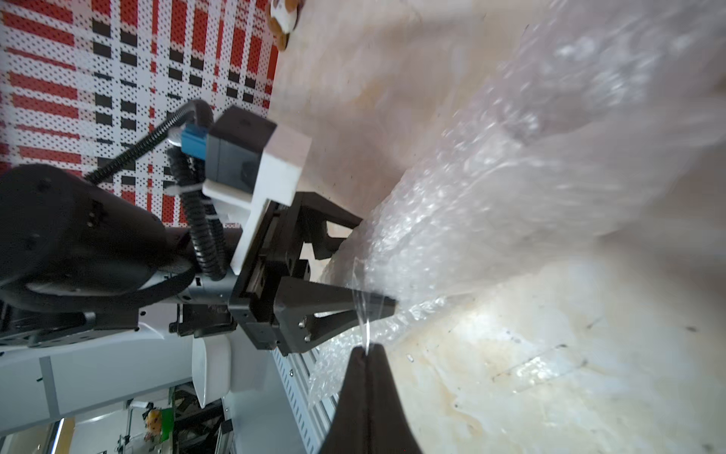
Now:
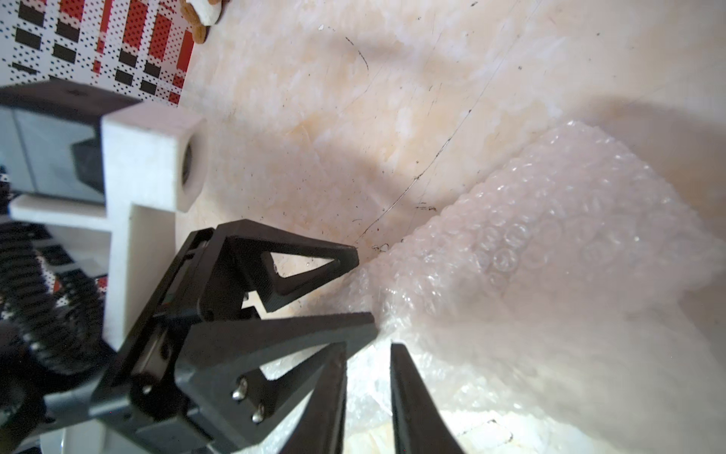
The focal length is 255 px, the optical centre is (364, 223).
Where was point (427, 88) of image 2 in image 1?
[479, 19]
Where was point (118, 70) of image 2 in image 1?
[228, 87]
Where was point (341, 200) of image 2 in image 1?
[400, 152]
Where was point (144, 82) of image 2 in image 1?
[245, 94]
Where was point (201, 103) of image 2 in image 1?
[286, 101]
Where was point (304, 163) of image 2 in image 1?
[367, 127]
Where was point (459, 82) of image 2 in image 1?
[514, 1]
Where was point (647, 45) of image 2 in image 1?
out of view
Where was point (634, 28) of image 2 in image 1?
out of view
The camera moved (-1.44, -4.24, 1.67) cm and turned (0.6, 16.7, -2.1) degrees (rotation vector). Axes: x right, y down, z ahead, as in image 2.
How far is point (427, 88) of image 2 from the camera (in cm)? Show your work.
In image 1: (479, 19)
Lens distortion: small, but non-square pixels can throw off triangulation
Depth by eye ≈ 19.1 cm
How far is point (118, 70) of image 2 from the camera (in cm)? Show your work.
In image 1: (228, 87)
Lens distortion: small, but non-square pixels can throw off triangulation
Depth by eye ≈ 44.4 cm
